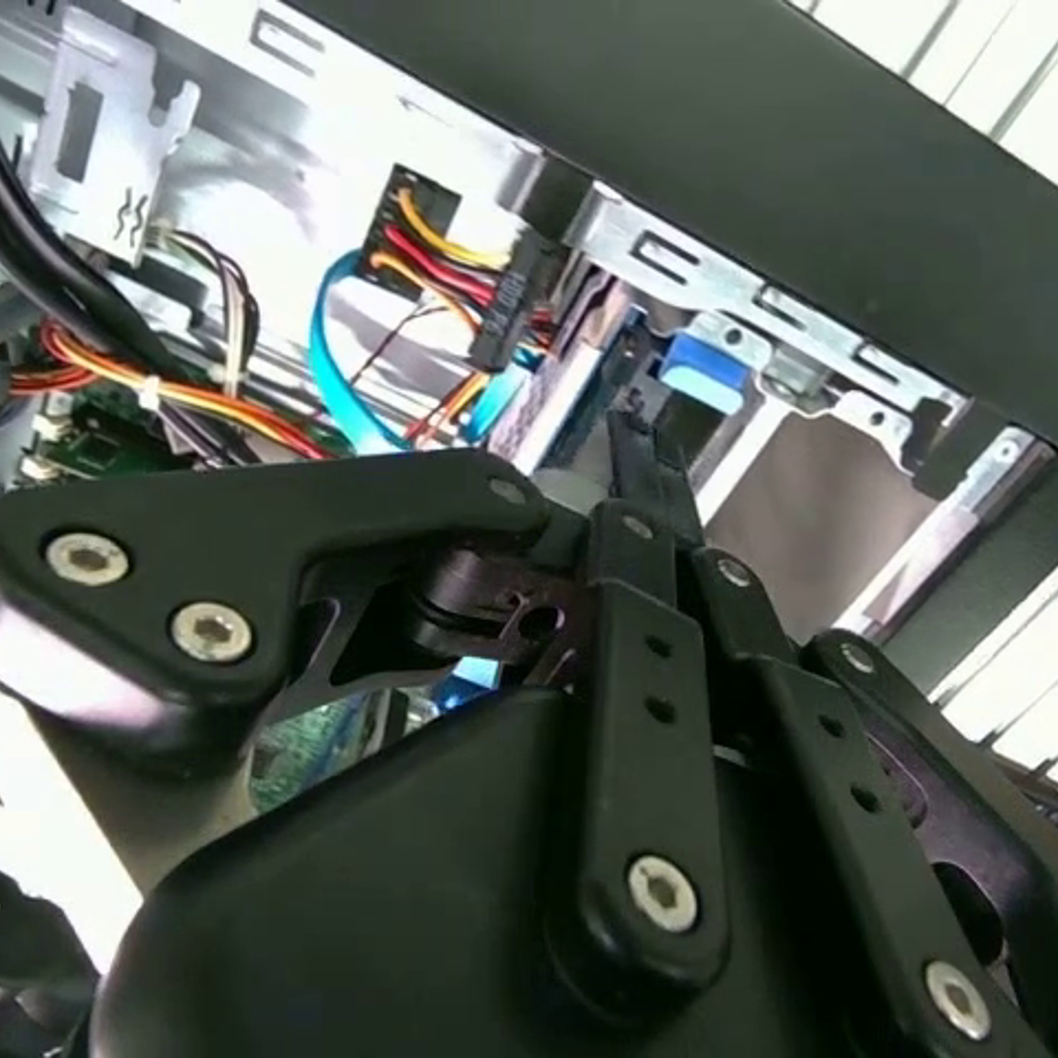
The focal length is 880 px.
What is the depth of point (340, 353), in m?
0.337
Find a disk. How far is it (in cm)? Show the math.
Pixel: (702, 371)
Edges: (667, 352), (743, 392)
Span in the image = sqrt((743 - 667)^2 + (392 - 352)^2) = 86 px
Physical span: about 1.7 cm
Depth = focal length * physical span / span in the image = 880 * 1.7 / 86 = 17.4 cm
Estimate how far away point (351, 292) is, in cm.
32.3
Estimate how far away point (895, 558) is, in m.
0.186
